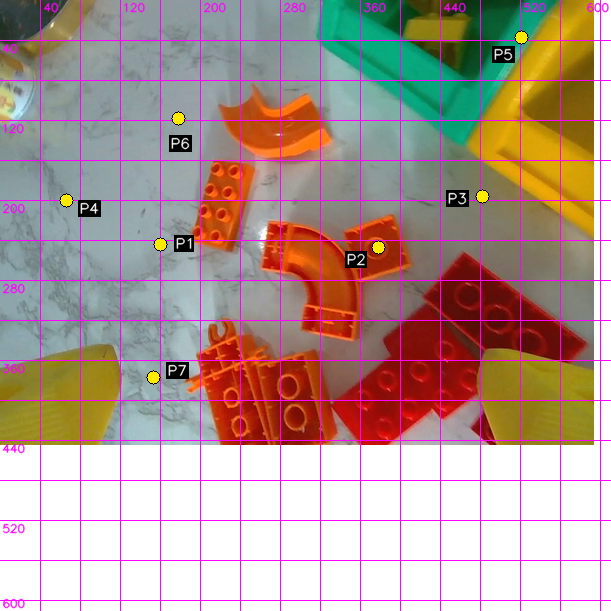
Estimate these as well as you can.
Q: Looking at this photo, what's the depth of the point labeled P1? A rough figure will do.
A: About 287 mm
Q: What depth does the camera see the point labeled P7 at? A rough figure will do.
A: About 262 mm
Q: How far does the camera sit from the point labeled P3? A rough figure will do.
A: About 207 mm
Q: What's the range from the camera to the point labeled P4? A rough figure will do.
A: About 340 mm
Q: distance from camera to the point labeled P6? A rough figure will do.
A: About 308 mm
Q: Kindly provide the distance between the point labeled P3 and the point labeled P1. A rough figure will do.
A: About 230 mm
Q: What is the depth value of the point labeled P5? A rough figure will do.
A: About 147 mm
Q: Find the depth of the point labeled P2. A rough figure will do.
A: About 212 mm
